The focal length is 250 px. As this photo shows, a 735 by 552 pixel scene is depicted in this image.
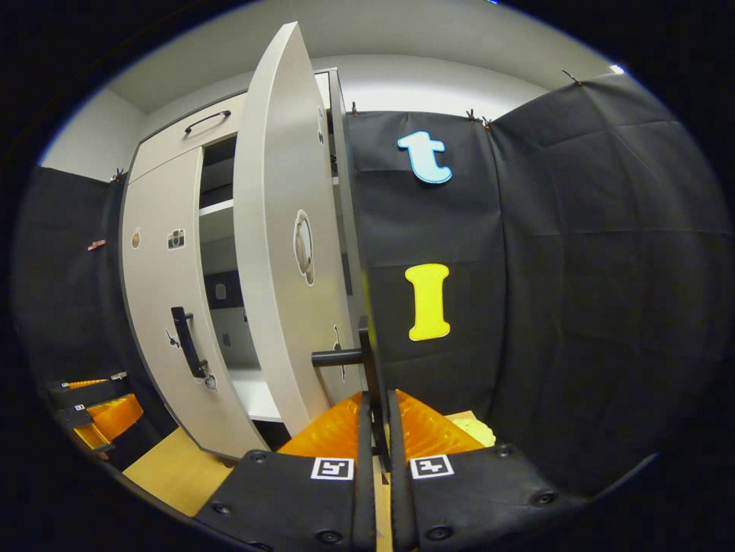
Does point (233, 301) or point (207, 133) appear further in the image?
point (233, 301)

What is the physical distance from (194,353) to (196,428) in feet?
0.983

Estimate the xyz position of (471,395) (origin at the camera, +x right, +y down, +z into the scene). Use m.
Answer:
(0.476, 0.621, 0.934)

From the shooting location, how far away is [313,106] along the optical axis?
0.743ft

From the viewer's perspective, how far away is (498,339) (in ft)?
3.059

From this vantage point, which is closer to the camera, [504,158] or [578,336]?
[578,336]

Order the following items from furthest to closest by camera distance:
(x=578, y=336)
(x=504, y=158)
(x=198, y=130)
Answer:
(x=504, y=158), (x=578, y=336), (x=198, y=130)

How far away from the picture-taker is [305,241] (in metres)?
0.163

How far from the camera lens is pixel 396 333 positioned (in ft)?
2.948

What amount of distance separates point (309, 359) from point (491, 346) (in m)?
1.029

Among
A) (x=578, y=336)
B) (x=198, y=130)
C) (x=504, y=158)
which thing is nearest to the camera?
(x=198, y=130)

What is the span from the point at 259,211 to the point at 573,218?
0.917 m

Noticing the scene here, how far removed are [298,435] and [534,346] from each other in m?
1.004

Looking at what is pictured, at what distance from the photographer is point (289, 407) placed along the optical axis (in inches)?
3.88

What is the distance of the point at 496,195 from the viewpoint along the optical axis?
0.919 meters

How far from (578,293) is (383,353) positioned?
0.765 m

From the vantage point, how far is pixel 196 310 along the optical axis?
0.342 meters

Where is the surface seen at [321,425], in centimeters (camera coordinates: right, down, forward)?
(-2.2, 8.1, 9.6)

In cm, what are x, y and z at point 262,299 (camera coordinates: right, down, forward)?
(-4.4, 1.1, 9.5)

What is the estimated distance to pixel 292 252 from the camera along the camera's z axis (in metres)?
0.129

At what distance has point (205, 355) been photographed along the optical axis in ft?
1.138

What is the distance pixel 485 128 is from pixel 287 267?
1.326m

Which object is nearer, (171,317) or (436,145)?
(171,317)
